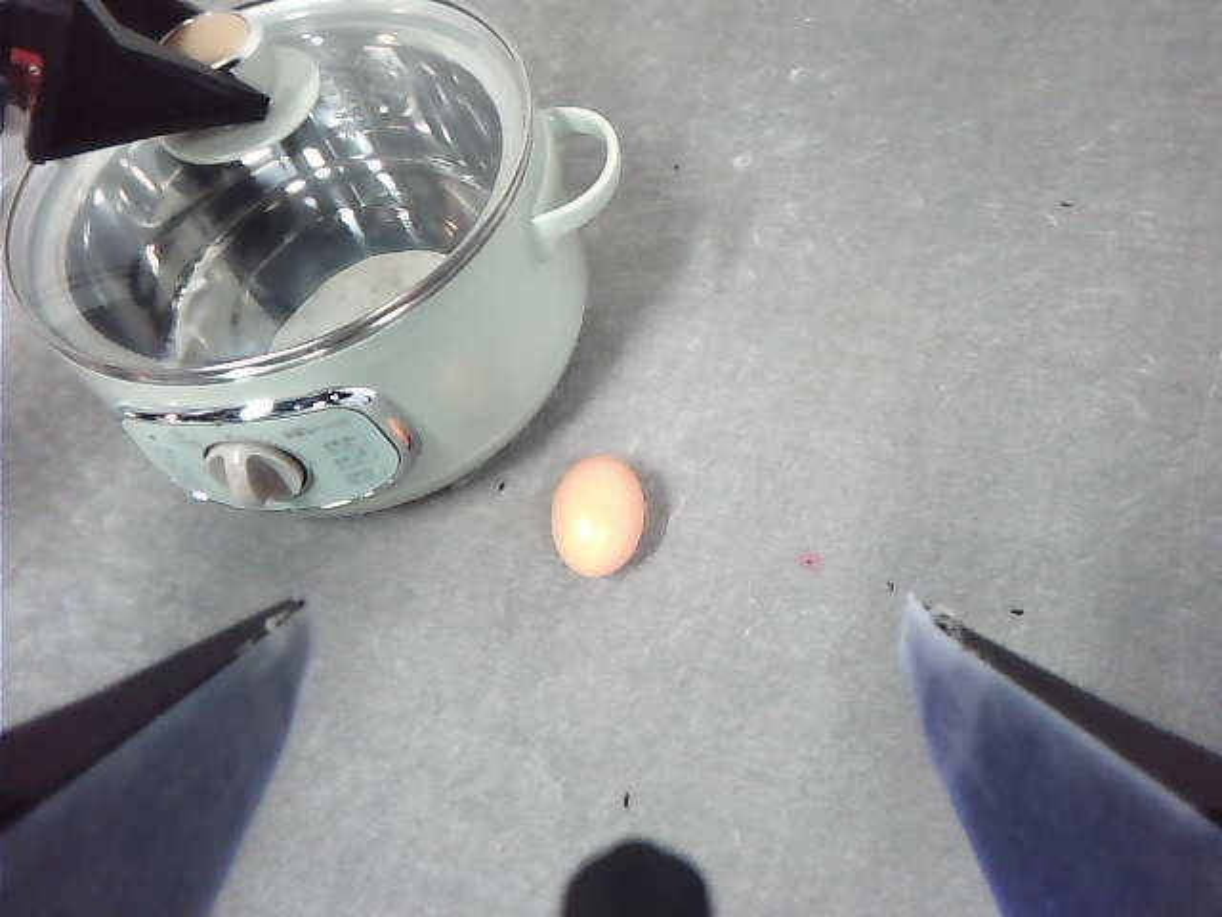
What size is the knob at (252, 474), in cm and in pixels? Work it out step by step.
Actual size ≈ 3.9 cm
Opposite edges: (210, 474), (304, 474)
Size in pixels = 304 - 210 = 94 px
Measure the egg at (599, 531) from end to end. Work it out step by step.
Actual size ≈ 5.7 cm
Opposite edges: (599, 455), (599, 575)
Size in pixels = 575 - 455 = 120 px
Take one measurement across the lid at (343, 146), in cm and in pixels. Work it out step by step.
Actual size ≈ 23.2 cm
Opposite edges: (66, 352), (496, 34)
Size in pixels = √((496 - 66)² + (352 - 34)²) = 535 px
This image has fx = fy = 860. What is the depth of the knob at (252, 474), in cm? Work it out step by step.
Distance from the camera = focal length · actual size / size in pixels = 860 · 3.9 / 94 = 35.7 cm
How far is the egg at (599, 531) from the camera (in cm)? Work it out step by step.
Distance from the camera = focal length · actual size / size in pixels = 860 · 5.7 / 120 = 40.9 cm
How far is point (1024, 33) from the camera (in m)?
0.548
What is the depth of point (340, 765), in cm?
38.2
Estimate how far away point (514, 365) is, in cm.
39.5
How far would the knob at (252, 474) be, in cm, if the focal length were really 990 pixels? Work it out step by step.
Distance from the camera = focal length · actual size / size in pixels = 990 · 3.9 / 94 = 41.1 cm
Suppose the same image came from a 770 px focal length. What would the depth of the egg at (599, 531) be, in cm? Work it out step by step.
Distance from the camera = focal length · actual size / size in pixels = 770 · 5.7 / 120 = 36.6 cm
